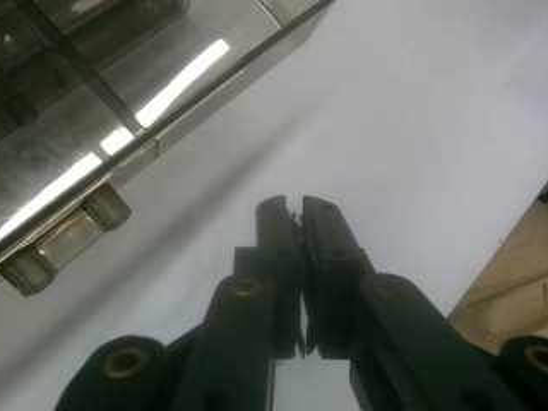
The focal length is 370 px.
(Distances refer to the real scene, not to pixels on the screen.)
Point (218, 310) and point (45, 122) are 0.160 metres apart.
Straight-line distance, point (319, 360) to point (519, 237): 0.325 metres.
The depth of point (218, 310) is 0.065 metres.
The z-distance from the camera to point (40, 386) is 0.155 metres.
